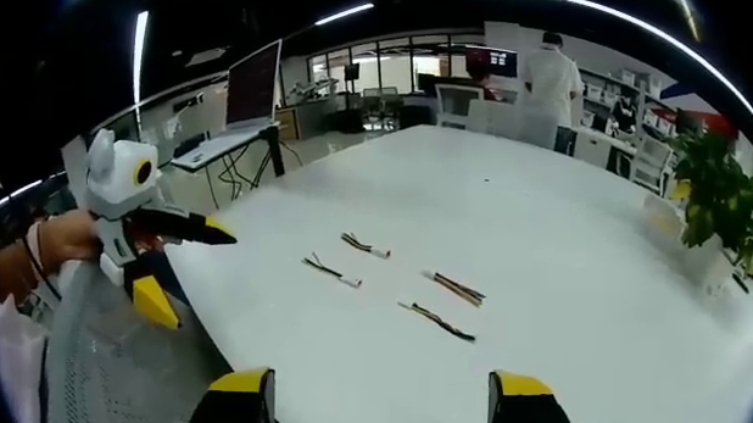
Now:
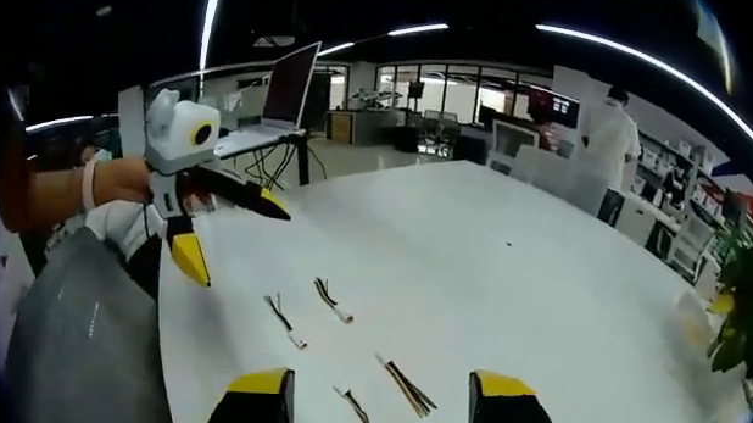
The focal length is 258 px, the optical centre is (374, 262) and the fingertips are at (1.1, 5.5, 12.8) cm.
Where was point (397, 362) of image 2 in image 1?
[440, 272]
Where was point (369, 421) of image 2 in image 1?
[442, 319]
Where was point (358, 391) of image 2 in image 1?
[422, 301]
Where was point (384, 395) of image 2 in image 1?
[443, 299]
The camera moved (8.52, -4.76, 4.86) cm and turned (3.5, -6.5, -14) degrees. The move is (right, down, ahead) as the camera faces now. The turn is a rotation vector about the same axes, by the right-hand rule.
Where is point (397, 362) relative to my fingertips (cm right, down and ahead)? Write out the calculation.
In image 1: (440, 272)
Lens distortion: small
Without the rotation = (440, 272) rotated by (-3.5, 6.5, 14) degrees = (466, 308)
Shift in x = 466 − 397 = 69 px
Pixels from centre = 466 − 374 = 92 px
Depth = (focal length × move right − pixels from centre × move ahead) ÷ shift = (258 × 8.52 − 92 × 4.86) ÷ 69 = (2198.16 − 447.12) ÷ 69 = 1751.04 ÷ 69 = 25.4 cm
Right of the camera ≈ 2.4 cm
Down from the camera ≈ 10.4 cm
Offset = (right, down, depth) − fingertips = (2.4, 10.4, 25.4) − (1.1, 5.5, 12.8) = (1.3, 4.9, 12.6) cm
Would closing now pinch that exact spot? no
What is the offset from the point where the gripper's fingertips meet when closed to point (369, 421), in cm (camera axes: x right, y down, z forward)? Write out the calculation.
In image 1: (442, 319)
Lens distortion: significant, but it mostly cancels in the depth
Without the rotation = (442, 319) rotated by (-3.5, 6.5, 14) degrees = (457, 357)
Shift in x = 457 − 369 = 88 px
Pixels from centre = 457 − 374 = 83 px
Depth = (focal length × move right − pixels from centre × move ahead) ÷ shift = (258 × 8.52 − 83 × 4.86) ÷ 88 = (2198.16 − 403.38) ÷ 88 = 1794.78 ÷ 88 = 20.4 cm
Right of the camera ≈ -0.4 cm
Down from the camera ≈ 14.5 cm
Offset = (right, down, depth) − fingertips = (-0.4, 14.5, 20.4) − (1.1, 5.5, 12.8) = (-1.5, 9.0, 7.6) cm
Would closing now pinch that exact spot? no
